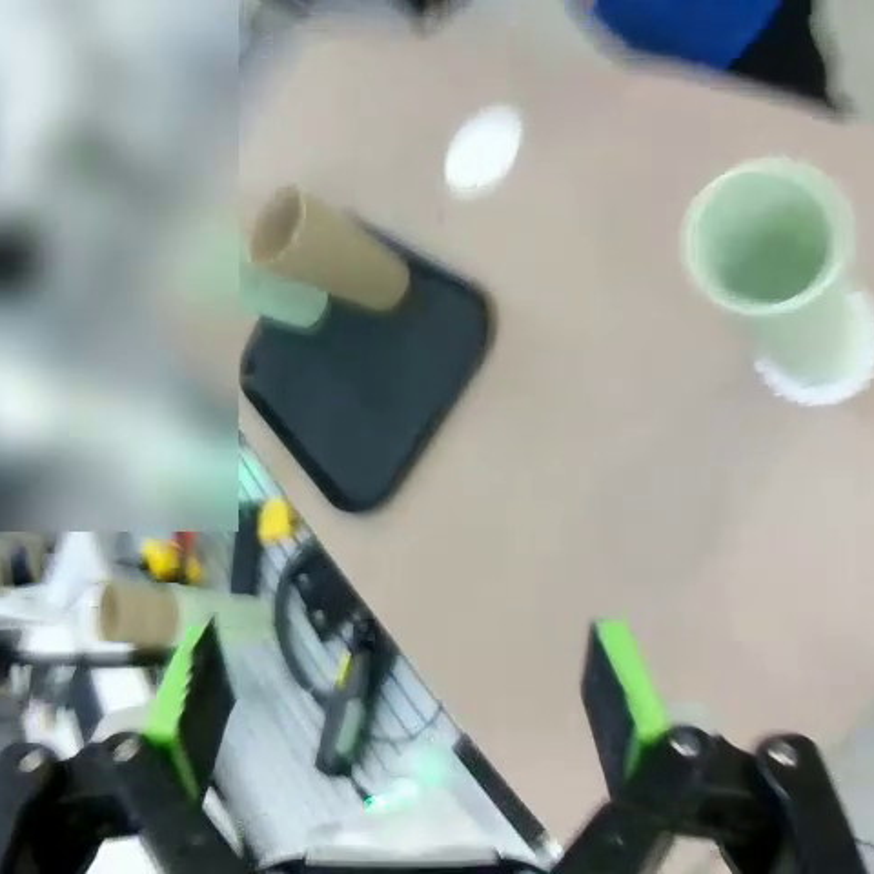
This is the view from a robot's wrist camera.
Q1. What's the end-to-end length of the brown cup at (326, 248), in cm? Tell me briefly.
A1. Approximately 17.0 centimeters.

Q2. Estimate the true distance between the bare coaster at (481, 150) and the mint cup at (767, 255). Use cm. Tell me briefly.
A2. About 37.9 centimeters apart.

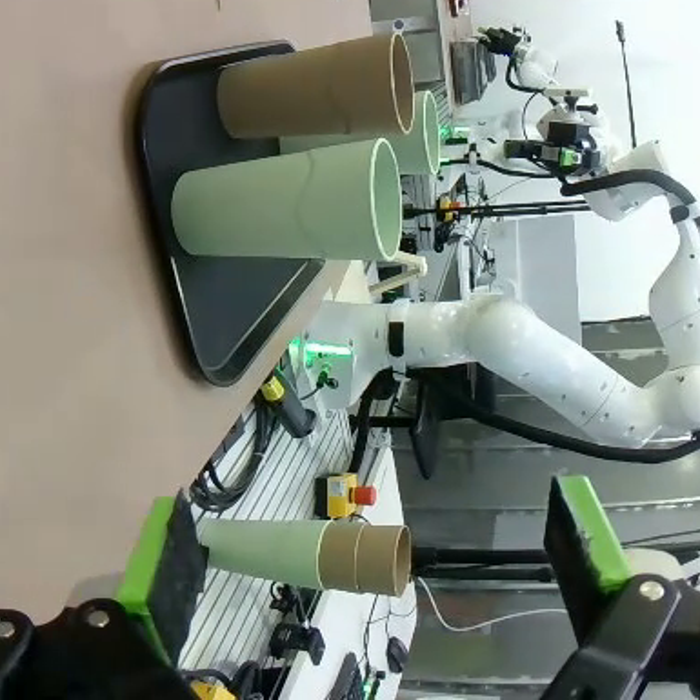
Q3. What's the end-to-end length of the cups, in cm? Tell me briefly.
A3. Approximately 16.6 centimeters.

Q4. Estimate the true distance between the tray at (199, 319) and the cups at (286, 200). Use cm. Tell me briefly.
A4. About 15.0 centimeters apart.

